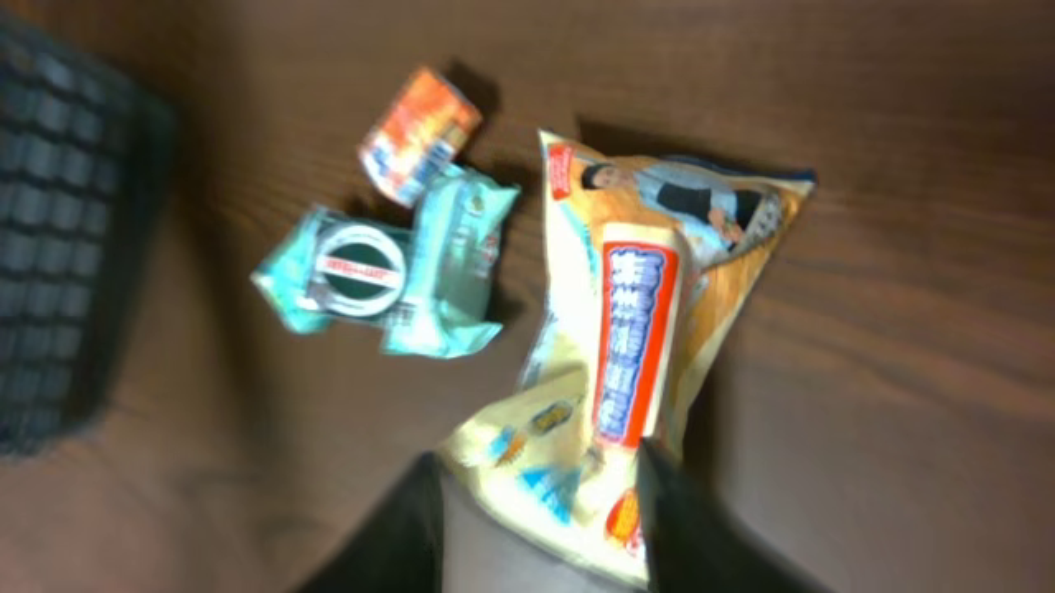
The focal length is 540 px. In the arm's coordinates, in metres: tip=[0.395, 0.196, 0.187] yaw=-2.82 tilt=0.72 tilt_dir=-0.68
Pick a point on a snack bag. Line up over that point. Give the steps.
Snack bag: at (635, 330)
Where the gripper would land: (676, 424)
Error right in the picture ≈ -0.010 m
Error up in the picture ≈ 0.040 m
Picture right, in the arm's axes = (cos(yaw), sin(yaw)) = (cos(-2.82), sin(-2.82)) = (-0.949, -0.316)
Picture up, in the arm's axes = (-sin(yaw), cos(yaw)) = (0.316, -0.949)
Move = error right · picture right + error up · picture up = -0.010 · (-0.949, -0.316) + 0.040 · (0.316, -0.949) = (0.022, -0.035) m
New position = tip + move = (0.395, 0.196) + (0.022, -0.035) = (0.417, 0.161) m
Length of the move = √(0.022² + (-0.035)²) = 0.041 m
Lined up already (within 0.02 m)? 0.041 ≥ 0.02, so no
